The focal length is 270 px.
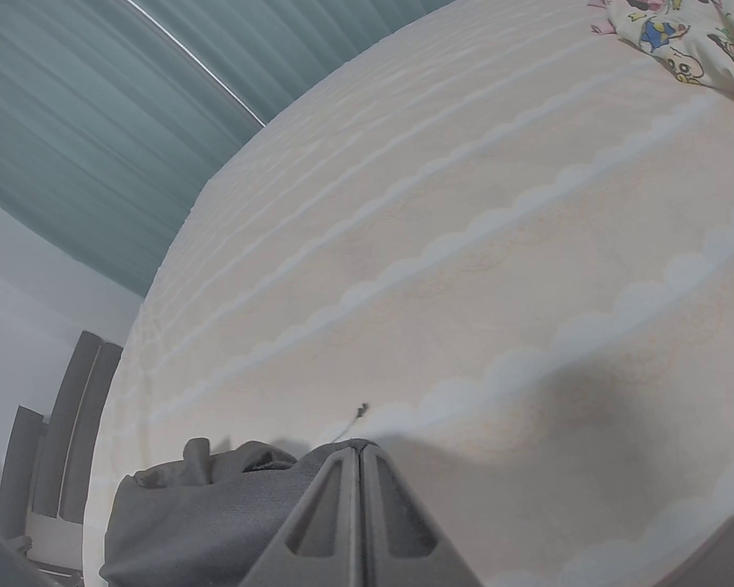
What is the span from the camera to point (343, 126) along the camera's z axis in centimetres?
35.8

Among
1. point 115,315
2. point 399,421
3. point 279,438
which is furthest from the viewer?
point 115,315

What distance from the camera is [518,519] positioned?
0.066 meters

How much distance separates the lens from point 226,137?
1239mm

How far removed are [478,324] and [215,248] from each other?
40.1 cm

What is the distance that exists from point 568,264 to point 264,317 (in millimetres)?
200

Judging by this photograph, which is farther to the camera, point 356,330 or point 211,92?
point 211,92

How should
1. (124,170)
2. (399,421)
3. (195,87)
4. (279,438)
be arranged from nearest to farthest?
(399,421), (279,438), (195,87), (124,170)

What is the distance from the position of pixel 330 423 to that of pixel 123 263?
229.3 cm

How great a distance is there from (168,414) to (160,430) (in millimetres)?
23

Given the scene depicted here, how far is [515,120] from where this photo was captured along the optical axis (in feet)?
0.560

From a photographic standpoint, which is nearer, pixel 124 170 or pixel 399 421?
pixel 399 421

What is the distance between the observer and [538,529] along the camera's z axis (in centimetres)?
6.1

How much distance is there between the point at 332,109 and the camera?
18.10 inches

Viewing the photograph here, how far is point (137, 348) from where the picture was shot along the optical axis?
1.390ft

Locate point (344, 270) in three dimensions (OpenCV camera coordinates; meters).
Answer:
(-0.015, -0.015, 0.181)

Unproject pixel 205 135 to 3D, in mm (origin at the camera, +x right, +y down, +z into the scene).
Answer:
(-839, -851, 1198)

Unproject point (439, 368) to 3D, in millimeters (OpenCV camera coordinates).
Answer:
(31, 32, 112)

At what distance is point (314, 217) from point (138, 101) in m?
1.587

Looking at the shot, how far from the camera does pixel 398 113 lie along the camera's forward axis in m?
0.280

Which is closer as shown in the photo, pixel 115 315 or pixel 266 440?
pixel 266 440

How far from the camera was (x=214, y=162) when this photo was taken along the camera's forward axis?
1.320m

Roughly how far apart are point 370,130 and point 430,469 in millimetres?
326
